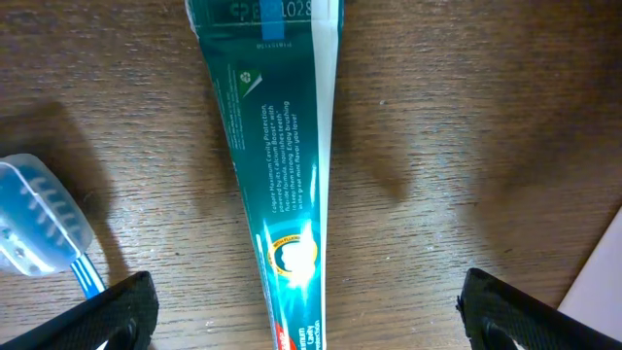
- the point at (175, 291) depth from viewpoint: 5.1 inches
- the point at (125, 269) distance from viewpoint: 4.8 inches
- the point at (168, 230) camera range: 4.4 inches
- the point at (540, 101) distance from viewpoint: 3.7 inches
- dist the point at (540, 101) to the point at (220, 297): 5.3 inches
